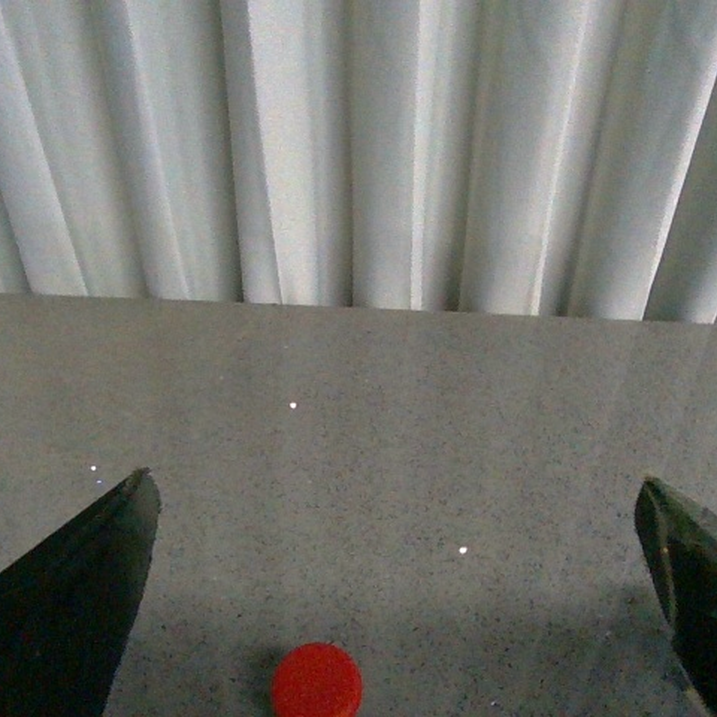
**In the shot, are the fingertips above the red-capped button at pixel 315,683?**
yes

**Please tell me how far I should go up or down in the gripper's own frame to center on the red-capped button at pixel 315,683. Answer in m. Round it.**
0.17 down

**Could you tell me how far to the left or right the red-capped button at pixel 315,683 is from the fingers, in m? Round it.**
0.02 left

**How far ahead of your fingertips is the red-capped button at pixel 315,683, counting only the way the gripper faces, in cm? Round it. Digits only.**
7

